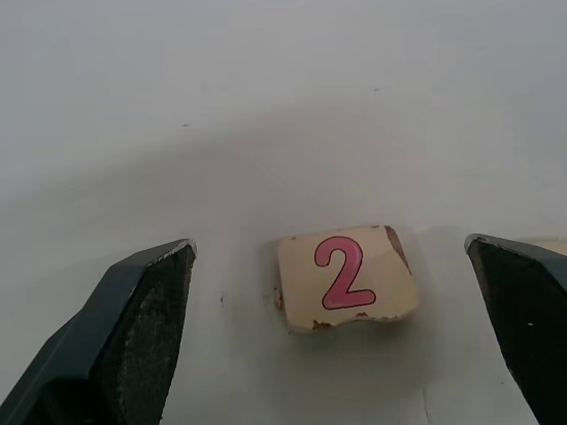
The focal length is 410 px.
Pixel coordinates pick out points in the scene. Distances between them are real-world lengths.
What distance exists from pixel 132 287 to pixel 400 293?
0.069 meters

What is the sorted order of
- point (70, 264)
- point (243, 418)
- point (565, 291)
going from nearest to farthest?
point (565, 291) → point (243, 418) → point (70, 264)

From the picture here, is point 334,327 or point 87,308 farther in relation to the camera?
point 334,327

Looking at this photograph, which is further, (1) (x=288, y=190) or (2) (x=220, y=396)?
(1) (x=288, y=190)

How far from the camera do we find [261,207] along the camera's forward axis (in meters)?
0.126

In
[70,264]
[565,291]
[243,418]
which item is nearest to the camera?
[565,291]

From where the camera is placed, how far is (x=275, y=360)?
10.1 centimetres

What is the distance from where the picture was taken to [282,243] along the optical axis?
11.7 cm

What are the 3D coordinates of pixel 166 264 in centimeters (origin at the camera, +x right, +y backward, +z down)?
(-2.3, -8.2, 1.1)

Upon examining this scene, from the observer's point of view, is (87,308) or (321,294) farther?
(321,294)

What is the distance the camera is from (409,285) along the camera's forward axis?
0.109 metres

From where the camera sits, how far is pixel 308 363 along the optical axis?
0.101 metres

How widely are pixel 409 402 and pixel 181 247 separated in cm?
6.5

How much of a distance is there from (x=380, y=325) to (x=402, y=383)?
0.015 metres

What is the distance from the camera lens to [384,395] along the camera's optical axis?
9.6 cm

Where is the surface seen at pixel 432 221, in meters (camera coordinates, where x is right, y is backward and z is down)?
(0.045, -0.121, 0.003)

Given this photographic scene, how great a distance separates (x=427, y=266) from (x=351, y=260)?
22 millimetres

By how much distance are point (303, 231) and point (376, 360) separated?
0.136ft

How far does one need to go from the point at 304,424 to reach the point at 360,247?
4.8 cm

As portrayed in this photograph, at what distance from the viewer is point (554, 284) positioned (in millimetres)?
67

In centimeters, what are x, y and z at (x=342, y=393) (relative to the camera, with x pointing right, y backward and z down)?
(1.4, -9.7, 4.4)

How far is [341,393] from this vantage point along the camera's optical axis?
9.7 cm

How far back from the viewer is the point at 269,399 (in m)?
0.096
